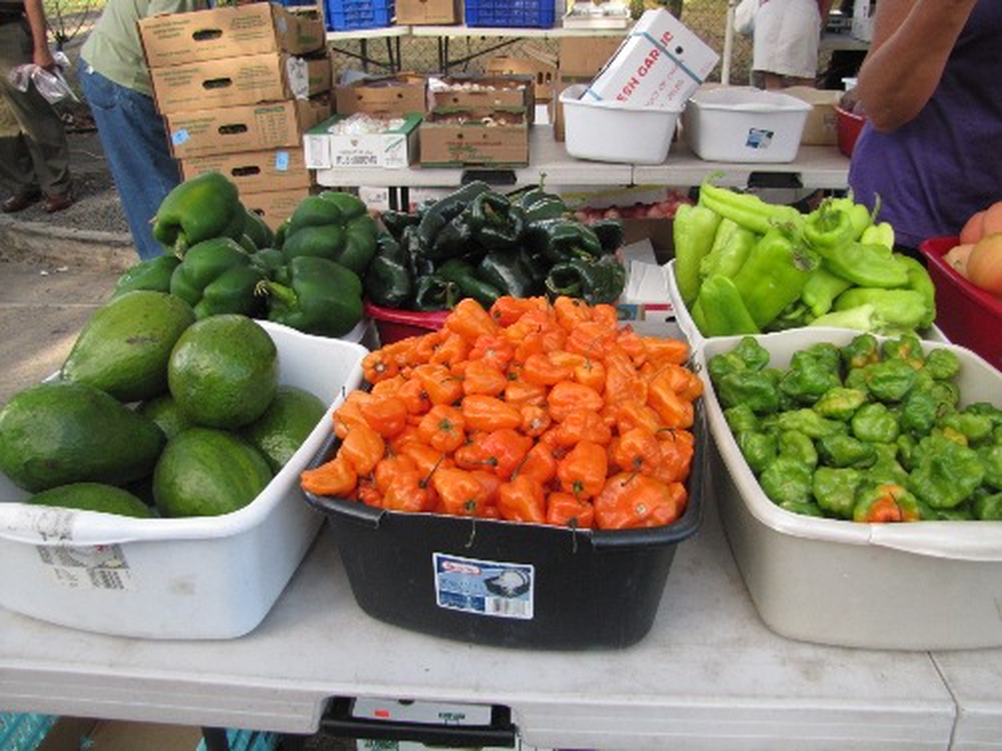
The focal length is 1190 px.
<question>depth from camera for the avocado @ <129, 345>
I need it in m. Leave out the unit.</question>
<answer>1.30</answer>
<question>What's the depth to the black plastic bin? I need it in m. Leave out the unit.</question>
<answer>1.12</answer>
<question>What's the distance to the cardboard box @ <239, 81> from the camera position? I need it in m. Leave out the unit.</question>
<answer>3.02</answer>
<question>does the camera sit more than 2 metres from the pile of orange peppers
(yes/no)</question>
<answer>No.</answer>
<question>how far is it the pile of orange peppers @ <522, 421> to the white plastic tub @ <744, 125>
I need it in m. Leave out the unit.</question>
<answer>1.64</answer>
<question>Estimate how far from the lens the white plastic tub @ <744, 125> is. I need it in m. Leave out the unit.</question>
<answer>2.64</answer>
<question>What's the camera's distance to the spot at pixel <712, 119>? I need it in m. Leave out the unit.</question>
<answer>2.66</answer>
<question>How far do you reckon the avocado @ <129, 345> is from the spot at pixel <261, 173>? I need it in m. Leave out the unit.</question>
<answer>1.97</answer>
